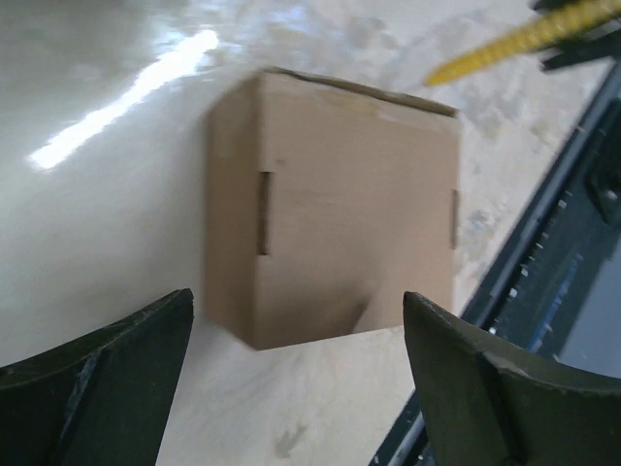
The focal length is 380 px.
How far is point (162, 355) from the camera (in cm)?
11.7
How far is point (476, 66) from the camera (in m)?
0.148
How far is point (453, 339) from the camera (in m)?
0.095
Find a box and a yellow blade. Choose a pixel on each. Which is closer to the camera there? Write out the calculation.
Box: pixel (333, 174), depth ≈ 14.9 cm
Yellow blade: pixel (574, 18), depth ≈ 12.3 cm
Depths: 12.3 < 14.9
Closer to the camera: yellow blade
